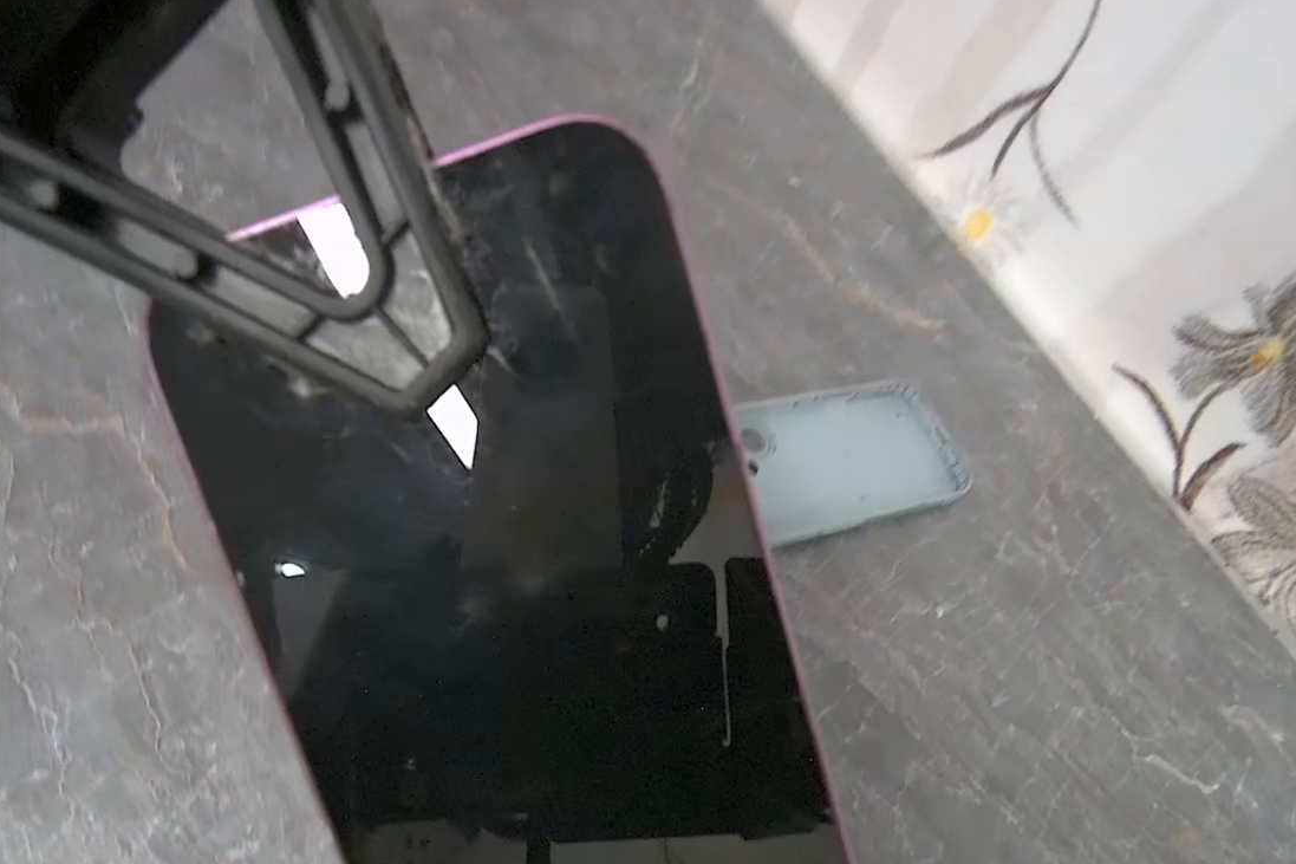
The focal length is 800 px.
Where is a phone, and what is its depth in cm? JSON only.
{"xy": [505, 580], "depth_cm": 11.4}
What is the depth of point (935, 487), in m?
0.445
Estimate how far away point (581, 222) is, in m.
0.106
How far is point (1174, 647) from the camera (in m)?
0.430
